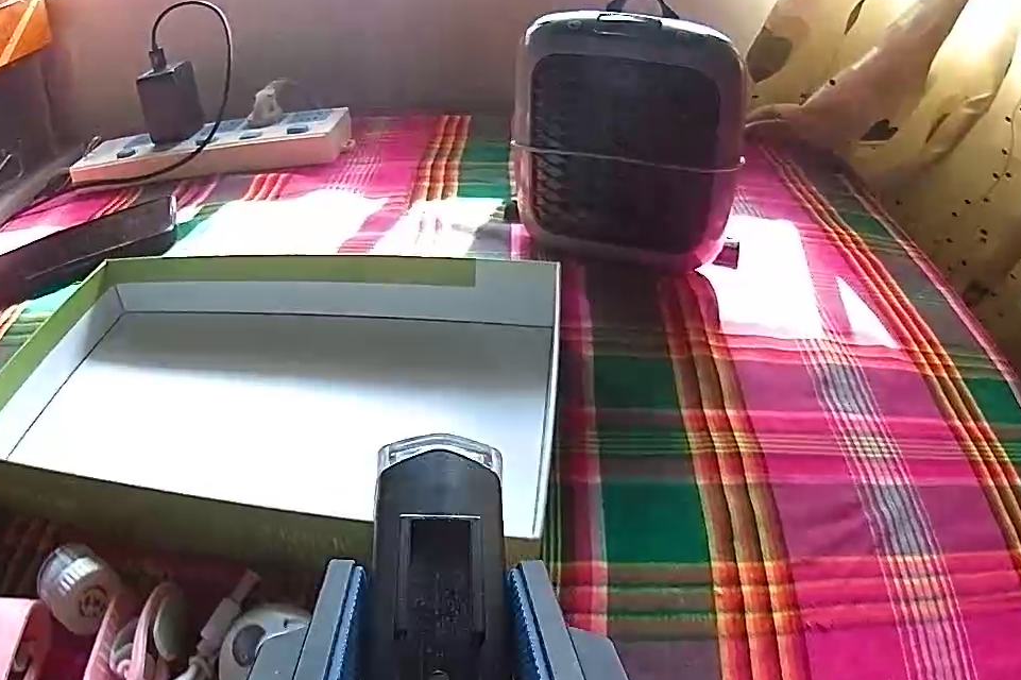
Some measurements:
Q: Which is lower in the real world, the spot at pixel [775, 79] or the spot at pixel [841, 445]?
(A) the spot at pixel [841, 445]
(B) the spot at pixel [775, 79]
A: A
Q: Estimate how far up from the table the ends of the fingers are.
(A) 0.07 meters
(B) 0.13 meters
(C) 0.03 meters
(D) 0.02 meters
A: A
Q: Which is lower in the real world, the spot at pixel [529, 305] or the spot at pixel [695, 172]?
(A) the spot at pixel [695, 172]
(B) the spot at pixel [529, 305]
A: B
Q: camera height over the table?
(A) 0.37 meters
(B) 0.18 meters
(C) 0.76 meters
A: B
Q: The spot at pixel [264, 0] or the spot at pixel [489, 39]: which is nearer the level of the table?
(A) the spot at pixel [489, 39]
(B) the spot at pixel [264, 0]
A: A
